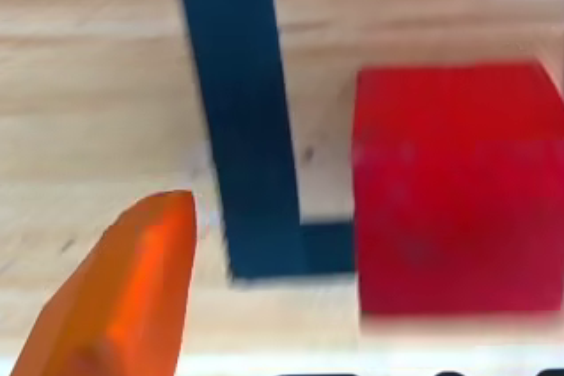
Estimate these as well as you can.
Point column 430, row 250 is 4.2 cm above the table.
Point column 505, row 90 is 1.6 cm above the table.
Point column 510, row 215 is 4.2 cm above the table.
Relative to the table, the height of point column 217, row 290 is 0.0 cm.
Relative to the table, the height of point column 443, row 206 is 4.2 cm.
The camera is 14.4 cm above the table.
